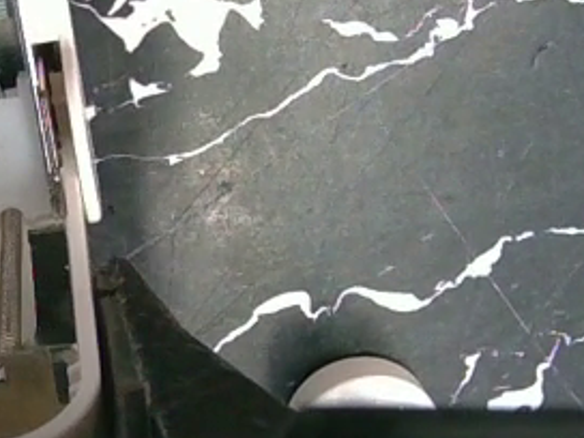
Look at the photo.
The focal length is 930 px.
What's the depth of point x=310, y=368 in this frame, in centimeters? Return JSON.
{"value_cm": 18.1}
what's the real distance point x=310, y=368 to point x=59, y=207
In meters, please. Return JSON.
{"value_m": 0.069}
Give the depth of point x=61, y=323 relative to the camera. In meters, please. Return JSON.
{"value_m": 0.110}
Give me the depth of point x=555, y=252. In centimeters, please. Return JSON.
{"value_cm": 18.3}
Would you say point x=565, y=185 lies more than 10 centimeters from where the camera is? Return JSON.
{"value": true}
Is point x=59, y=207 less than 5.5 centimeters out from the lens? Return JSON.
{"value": false}
